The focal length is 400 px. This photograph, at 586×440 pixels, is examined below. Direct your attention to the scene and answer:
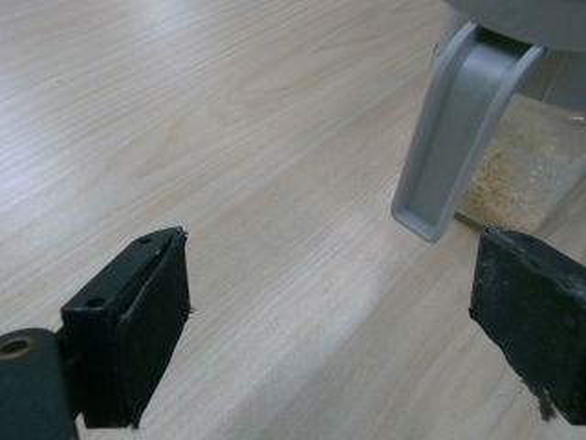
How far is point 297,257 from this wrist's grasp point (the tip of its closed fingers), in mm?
60

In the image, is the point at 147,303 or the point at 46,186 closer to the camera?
the point at 147,303

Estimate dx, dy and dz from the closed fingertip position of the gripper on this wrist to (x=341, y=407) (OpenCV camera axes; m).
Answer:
(0.005, 0.056, 0.020)

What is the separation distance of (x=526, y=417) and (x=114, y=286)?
0.446 ft

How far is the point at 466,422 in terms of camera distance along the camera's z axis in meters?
0.130

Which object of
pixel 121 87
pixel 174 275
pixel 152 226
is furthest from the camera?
pixel 121 87

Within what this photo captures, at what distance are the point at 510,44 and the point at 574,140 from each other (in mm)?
49

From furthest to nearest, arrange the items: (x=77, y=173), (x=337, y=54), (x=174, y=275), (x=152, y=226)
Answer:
(x=337, y=54), (x=77, y=173), (x=152, y=226), (x=174, y=275)

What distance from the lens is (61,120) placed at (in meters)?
0.236

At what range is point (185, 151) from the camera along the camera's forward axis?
0.217 m

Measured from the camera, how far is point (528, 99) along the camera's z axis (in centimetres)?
13.1

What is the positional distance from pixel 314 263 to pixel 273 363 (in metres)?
0.046

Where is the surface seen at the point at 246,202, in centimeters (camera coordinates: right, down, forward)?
(-2.2, -0.8, 19.2)

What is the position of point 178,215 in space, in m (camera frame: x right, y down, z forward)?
(-0.054, -0.002, 0.188)

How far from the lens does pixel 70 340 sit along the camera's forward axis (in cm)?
6.5

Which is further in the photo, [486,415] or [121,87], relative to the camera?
[121,87]

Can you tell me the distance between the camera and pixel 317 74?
0.264 m

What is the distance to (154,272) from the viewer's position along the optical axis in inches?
3.08

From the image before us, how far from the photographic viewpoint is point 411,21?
0.314 m

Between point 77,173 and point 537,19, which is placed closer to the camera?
point 537,19

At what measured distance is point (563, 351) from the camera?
0.069 m

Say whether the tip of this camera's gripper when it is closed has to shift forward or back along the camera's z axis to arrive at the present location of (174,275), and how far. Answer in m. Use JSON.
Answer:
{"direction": "back", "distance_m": 0.025}

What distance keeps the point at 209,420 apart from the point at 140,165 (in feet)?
0.440

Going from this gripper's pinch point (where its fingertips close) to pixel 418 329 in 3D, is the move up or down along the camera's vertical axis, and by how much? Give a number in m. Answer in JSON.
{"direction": "down", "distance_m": 0.034}

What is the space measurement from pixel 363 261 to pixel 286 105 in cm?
11.8

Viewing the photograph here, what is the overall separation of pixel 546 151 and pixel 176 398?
158 millimetres

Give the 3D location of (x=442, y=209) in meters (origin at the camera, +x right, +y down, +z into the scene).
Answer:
(0.053, -0.004, 0.139)
